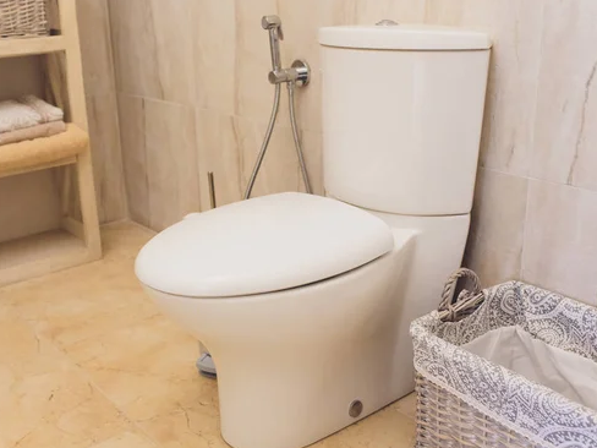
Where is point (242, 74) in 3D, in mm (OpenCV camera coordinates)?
(-144, -389, 1818)

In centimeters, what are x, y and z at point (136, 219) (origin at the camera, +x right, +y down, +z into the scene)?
(-56, -1, 243)

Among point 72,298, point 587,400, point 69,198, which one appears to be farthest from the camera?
point 69,198

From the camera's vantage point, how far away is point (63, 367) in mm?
1560

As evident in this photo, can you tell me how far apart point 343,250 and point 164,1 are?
1.21 metres

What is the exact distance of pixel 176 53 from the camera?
2.02 metres

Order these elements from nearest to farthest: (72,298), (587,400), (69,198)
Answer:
(587,400), (72,298), (69,198)

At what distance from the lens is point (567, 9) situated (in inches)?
44.4

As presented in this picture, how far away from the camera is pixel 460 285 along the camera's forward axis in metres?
1.39

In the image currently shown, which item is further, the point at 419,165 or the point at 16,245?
the point at 16,245

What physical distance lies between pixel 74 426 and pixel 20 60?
1.22 m

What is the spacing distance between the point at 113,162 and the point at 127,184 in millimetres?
91

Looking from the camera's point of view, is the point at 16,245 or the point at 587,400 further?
the point at 16,245

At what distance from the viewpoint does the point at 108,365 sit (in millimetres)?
1569

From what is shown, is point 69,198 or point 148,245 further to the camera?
point 69,198

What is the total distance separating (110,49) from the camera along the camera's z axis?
2.28 meters

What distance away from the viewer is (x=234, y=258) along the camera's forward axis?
1.07 meters

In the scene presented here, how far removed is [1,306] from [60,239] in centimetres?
41

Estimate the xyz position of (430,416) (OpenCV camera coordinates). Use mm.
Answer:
(213, 312, 1142)

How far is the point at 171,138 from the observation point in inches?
84.1

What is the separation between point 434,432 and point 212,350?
394mm

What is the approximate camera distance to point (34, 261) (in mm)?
2031

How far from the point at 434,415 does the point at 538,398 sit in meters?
0.23
